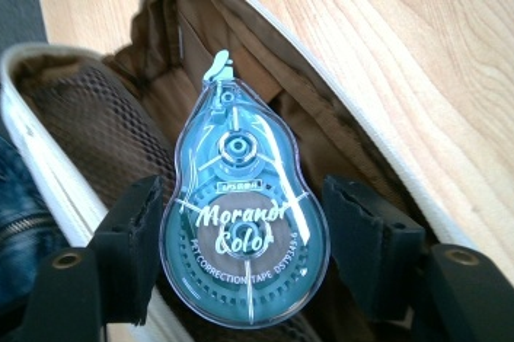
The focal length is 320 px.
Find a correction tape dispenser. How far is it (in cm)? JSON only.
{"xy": [243, 236], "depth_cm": 8.9}
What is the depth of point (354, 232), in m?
0.081
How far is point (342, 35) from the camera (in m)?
0.215
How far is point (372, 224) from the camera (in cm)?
7.3
